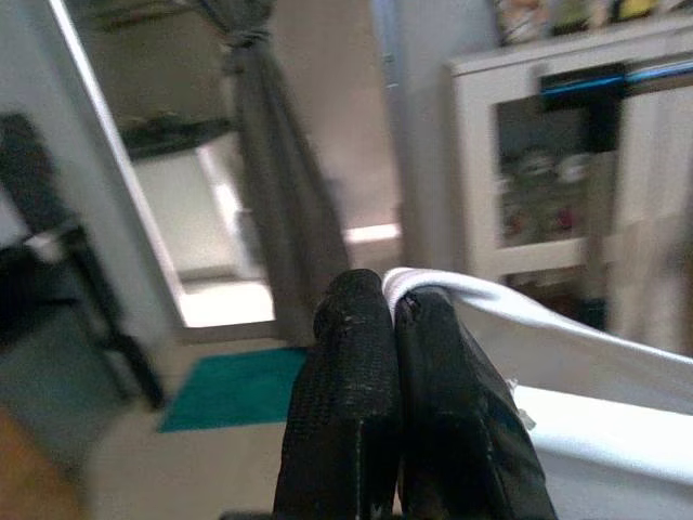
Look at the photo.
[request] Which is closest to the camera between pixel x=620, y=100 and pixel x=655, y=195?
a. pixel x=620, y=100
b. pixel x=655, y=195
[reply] a
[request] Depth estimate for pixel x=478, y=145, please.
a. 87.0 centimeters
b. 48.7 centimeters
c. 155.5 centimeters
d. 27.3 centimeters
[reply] a
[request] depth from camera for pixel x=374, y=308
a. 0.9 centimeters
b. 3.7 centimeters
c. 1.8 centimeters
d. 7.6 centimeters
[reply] d
